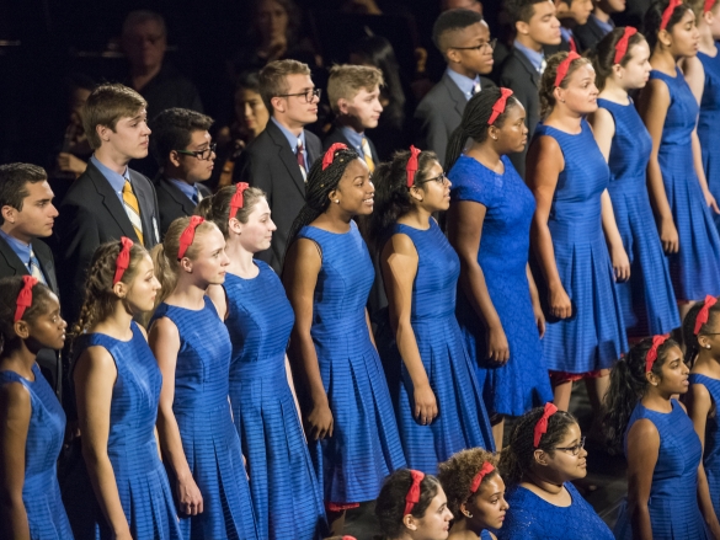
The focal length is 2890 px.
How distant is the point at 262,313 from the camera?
30.3 feet

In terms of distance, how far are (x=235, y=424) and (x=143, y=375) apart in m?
1.08

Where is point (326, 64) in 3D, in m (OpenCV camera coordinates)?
(-0.17, -1.06, 14.90)

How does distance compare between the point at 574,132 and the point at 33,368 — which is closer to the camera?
the point at 33,368

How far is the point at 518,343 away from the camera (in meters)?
11.2

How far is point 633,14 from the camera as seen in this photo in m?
16.5

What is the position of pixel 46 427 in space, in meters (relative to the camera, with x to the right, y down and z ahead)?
(-0.88, 0.44, 8.13)

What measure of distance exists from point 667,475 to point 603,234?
2.55 m

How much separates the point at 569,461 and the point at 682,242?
14.7 feet

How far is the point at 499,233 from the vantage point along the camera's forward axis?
1105 cm

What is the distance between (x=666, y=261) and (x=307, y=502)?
3.97m

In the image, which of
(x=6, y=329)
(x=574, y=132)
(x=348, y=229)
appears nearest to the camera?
(x=6, y=329)

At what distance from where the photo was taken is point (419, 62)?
50.1ft

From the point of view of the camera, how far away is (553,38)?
44.8 ft

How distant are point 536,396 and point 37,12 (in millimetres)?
4248

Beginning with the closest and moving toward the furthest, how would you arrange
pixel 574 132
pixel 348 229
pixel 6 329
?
1. pixel 6 329
2. pixel 348 229
3. pixel 574 132

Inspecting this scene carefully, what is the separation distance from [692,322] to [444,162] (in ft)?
3.74

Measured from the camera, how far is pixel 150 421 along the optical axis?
8452mm

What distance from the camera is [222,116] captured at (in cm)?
1426

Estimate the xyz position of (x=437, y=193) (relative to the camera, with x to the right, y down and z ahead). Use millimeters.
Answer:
(275, -271, 10242)

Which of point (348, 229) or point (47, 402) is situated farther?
point (348, 229)

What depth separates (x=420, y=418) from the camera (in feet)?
33.9
